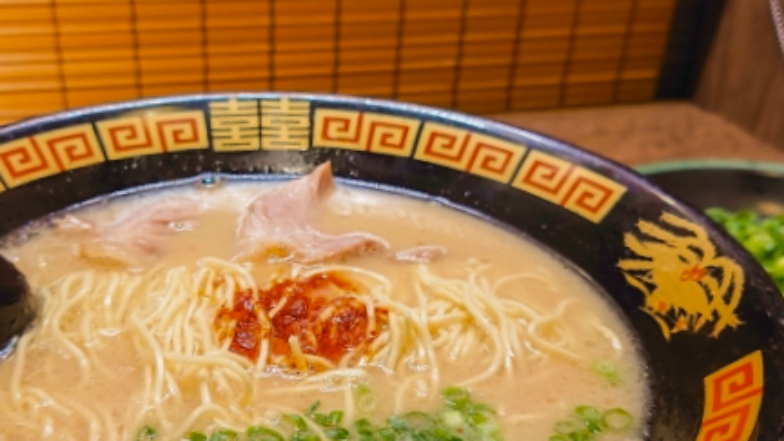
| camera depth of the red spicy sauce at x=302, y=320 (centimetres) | 24.0 |
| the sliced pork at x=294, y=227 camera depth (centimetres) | 27.4 |
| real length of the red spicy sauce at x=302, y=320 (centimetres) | 3.7 |
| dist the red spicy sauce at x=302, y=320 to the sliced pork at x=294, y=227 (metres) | 0.041 |
